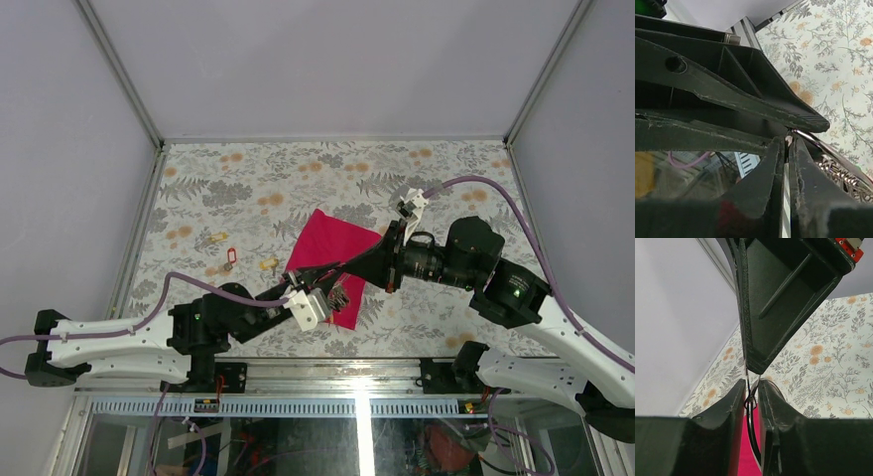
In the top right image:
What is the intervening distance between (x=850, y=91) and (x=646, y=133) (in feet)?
1.489

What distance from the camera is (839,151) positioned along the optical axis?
516mm

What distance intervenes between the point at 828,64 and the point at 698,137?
48.9 cm

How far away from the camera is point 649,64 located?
15.4 cm

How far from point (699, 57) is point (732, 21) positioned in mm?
675

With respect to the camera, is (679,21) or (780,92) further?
(679,21)

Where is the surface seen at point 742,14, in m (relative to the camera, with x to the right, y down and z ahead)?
(-0.029, -0.265, 0.814)

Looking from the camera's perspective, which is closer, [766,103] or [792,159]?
[792,159]

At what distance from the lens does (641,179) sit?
739 mm

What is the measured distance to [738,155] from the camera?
24.59 inches

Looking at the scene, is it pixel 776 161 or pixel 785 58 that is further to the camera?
pixel 785 58

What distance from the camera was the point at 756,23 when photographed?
32.99 inches

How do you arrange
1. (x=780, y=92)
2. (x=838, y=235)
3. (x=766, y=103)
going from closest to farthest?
(x=838, y=235) < (x=766, y=103) < (x=780, y=92)

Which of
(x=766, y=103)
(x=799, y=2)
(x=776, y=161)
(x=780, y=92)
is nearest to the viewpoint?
(x=776, y=161)

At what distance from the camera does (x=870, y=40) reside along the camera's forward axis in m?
0.581

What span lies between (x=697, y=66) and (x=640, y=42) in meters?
0.027

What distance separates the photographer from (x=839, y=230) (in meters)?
0.032

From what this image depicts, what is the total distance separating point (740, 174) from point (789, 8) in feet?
1.380

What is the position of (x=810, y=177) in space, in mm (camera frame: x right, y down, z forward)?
(17, 17, 95)

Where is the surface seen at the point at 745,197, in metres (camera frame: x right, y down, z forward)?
(-0.002, 0.019, 0.081)

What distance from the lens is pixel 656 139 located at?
0.166m

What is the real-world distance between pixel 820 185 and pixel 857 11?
621mm

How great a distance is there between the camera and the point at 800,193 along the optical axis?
0.084 metres
